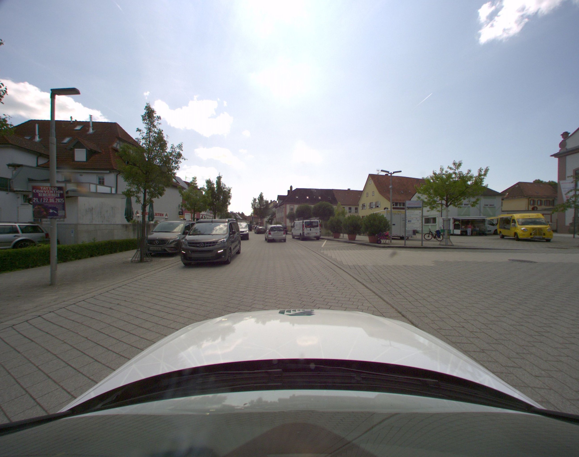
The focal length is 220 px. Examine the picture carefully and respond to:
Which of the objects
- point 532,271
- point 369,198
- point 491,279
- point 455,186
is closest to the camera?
point 491,279

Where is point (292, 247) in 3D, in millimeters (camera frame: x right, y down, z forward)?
(-58, 1445, 15778)

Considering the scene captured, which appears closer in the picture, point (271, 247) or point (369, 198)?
point (271, 247)

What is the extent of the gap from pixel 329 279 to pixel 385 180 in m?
47.5

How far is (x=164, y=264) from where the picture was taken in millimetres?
9095

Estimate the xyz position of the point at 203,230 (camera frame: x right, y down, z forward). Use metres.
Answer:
(-4.59, 0.16, 11.01)

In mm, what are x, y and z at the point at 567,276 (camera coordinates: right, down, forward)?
(7950, 1398, 6281)

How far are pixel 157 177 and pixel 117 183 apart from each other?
1990 cm

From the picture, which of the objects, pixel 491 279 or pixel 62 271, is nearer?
pixel 491 279

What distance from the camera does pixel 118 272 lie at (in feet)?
24.5

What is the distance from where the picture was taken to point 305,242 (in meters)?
19.8

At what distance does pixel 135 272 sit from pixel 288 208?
49884 millimetres

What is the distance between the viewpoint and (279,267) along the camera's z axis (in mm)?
8223

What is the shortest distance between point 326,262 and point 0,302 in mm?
8794

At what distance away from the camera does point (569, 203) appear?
46.5 feet

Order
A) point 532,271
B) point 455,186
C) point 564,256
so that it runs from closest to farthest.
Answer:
point 532,271 → point 564,256 → point 455,186

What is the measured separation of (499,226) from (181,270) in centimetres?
3124

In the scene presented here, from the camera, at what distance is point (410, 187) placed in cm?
4900

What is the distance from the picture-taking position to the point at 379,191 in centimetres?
4532

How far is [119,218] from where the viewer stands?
13.7 meters

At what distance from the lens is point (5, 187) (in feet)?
62.5

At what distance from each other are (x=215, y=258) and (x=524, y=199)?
83.0 metres

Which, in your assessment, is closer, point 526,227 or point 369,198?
point 526,227
